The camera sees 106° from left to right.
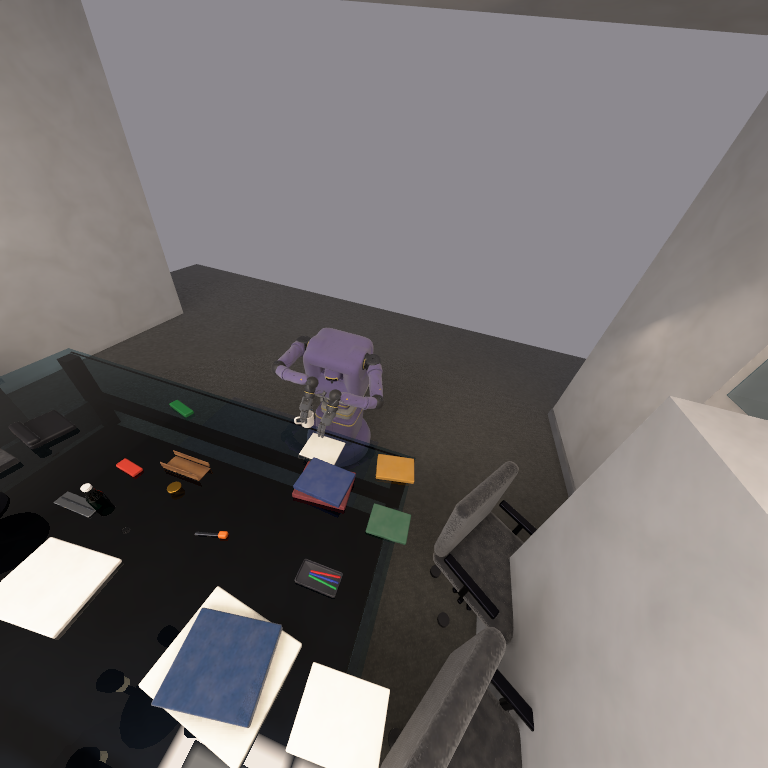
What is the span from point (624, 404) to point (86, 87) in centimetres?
542.7

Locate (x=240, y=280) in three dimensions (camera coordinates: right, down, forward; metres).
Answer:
(-2.717, -1.960, 5.417)

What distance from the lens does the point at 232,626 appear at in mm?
1002

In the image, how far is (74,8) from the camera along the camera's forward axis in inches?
95.22

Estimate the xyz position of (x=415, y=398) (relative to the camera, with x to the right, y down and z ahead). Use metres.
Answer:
(0.370, 0.171, 3.364)

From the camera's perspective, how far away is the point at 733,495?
61.0 centimetres

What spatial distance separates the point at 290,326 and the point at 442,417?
2654 mm

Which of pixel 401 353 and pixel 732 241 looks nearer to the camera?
pixel 732 241

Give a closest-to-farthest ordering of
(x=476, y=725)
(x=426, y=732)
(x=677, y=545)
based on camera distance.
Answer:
(x=677, y=545), (x=426, y=732), (x=476, y=725)

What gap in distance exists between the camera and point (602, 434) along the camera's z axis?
7.828ft

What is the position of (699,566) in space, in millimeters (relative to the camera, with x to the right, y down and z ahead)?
(702, 406, 637)

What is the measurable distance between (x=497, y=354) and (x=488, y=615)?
12.096 ft

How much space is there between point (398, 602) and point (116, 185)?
4.699 meters

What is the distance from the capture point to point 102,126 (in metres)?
2.792

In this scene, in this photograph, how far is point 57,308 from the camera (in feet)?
9.312

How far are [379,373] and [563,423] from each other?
2.349 m

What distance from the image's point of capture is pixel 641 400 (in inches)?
81.34

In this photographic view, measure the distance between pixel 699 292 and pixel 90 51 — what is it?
5.304 meters

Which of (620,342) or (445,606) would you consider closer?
(445,606)

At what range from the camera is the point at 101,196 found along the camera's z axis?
293.1 cm

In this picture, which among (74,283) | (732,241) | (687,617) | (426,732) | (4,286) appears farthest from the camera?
(74,283)

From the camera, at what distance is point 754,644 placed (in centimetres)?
51.4

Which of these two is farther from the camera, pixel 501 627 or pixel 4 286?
pixel 4 286
